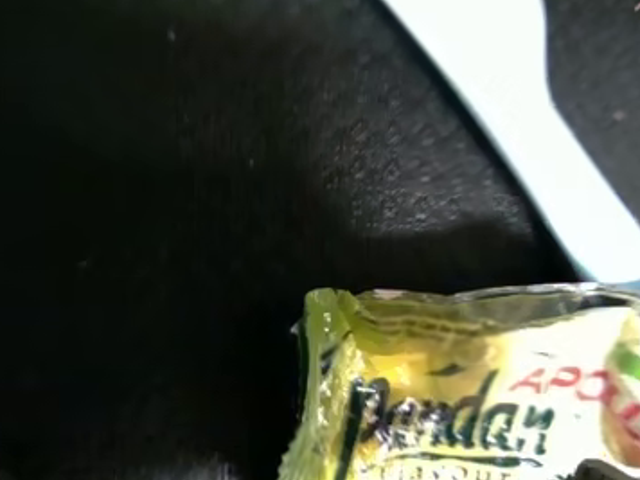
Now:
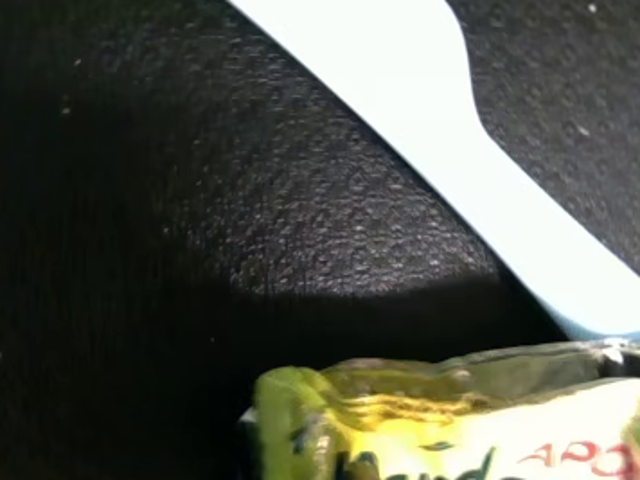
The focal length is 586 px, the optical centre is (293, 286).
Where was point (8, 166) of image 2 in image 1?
[111, 82]
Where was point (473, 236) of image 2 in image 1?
[521, 197]
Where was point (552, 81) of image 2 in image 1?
[599, 67]
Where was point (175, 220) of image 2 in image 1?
[262, 153]
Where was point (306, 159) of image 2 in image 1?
[384, 110]
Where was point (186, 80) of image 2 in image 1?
[287, 20]
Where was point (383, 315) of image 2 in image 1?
[433, 262]
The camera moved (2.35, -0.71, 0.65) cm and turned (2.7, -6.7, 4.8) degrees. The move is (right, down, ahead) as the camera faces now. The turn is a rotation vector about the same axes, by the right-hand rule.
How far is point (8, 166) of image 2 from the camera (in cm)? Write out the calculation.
Same point in image 1: (111, 82)
Lens distortion: small
Corrected for the turn = (111, 82) rotated by (-2.7, 6.7, -4.8) degrees = (171, 130)
Parallax in x = 171 - 8 = 163 px
Pixels from centre = 171 - 293 = -122 px
Depth = (focal length * move right - pixels from centre * move ahead) / parallax = (586 * 2.35 - (-122) * 0.65) / 163 = (1377.1 - (-79.3)) / 163 = 1456.4 / 163 = 8.9 cm
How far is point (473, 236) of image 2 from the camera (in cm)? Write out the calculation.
Same point in image 1: (521, 197)
Lens distortion: small
Corrected for the turn = (521, 197) rotated by (-2.7, 6.7, -4.8) degrees = (594, 198)
Parallax in x = 594 - 473 = 121 px
Pixels from centre = 594 - 293 = 301 px
Depth = (focal length * move right - pixels from centre * move ahead) / parallax = (586 * 2.35 - 301 * 0.65) / 121 = (1377.1 - 195.65) / 121 = 1181.45 / 121 = 9.8 cm
